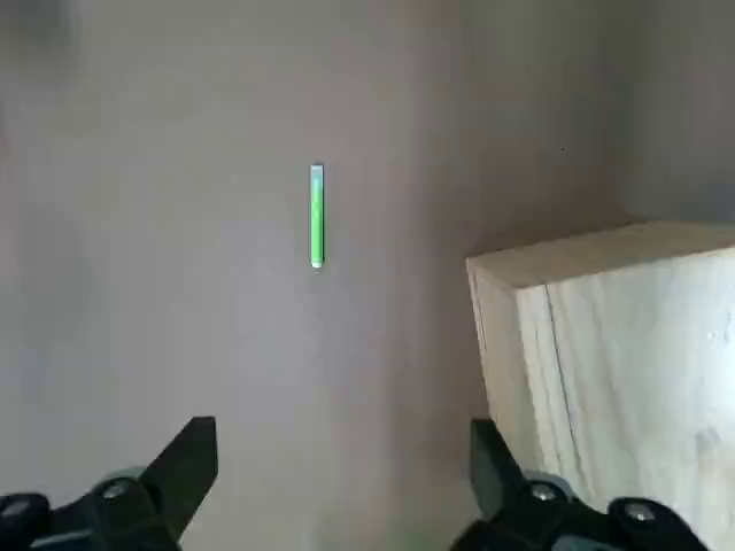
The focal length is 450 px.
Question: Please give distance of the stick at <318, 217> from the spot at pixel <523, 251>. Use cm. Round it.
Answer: Approximately 27 centimeters

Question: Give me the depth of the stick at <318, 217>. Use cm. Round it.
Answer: Approximately 59 centimeters

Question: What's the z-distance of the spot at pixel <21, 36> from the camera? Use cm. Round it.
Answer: Approximately 55 centimeters

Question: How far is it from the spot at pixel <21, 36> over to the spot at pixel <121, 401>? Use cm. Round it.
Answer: Approximately 49 centimeters

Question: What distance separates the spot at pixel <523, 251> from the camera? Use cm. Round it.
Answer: Approximately 56 centimeters

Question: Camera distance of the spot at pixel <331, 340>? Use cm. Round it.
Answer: Approximately 62 centimeters

